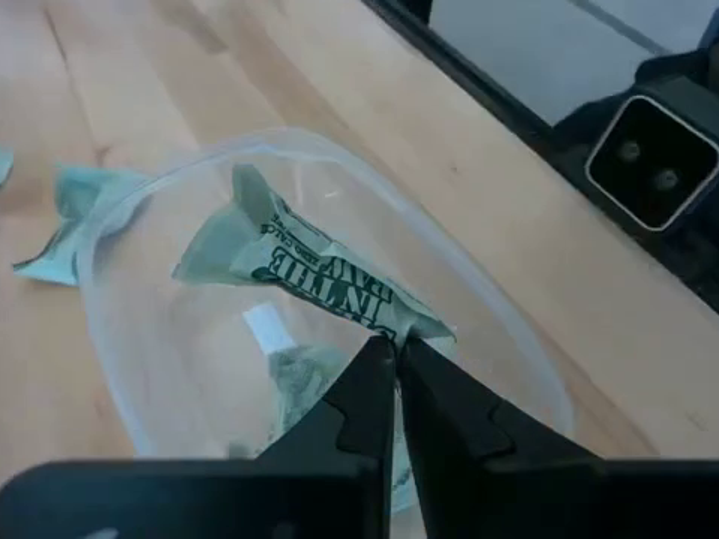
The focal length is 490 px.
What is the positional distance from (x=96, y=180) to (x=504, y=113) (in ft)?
0.653

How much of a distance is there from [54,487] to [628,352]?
190mm

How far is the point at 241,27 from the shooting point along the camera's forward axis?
293 mm

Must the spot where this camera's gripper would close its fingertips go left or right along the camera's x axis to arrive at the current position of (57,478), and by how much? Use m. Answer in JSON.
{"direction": "left", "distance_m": 0.030}

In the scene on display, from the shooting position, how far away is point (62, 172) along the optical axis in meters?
0.202

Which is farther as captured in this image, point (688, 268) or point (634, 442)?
point (688, 268)

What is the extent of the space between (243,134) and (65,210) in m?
0.088

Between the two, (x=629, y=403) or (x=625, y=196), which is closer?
(x=629, y=403)

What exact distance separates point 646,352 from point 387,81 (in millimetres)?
185

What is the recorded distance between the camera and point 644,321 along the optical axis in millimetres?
187

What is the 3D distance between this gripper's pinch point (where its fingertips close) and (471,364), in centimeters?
7.3

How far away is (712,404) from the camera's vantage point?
169 millimetres

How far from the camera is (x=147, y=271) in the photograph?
0.626 feet

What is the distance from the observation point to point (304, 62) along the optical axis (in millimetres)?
276

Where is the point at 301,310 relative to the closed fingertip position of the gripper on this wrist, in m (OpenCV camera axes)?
(-0.031, -0.005, 0.074)

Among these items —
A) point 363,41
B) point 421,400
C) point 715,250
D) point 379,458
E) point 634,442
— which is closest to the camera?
point 379,458

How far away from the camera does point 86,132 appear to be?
23.6 centimetres

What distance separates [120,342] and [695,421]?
0.203 metres

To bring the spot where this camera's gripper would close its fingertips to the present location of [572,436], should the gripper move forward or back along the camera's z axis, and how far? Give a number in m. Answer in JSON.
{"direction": "forward", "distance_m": 0.051}

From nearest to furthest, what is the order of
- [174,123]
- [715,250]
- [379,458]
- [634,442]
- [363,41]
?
[379,458] → [634,442] → [715,250] → [174,123] → [363,41]

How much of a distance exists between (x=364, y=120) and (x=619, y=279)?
140 millimetres

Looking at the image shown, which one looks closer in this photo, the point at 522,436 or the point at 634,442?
the point at 522,436

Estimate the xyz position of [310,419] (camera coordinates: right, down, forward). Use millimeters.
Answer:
(-7, 21, 68)

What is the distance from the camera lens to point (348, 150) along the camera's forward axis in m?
0.236

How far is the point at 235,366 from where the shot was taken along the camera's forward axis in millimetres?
170

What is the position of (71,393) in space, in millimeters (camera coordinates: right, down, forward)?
(-98, 42, 162)

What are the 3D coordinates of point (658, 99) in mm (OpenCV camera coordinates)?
(110, -63, 179)
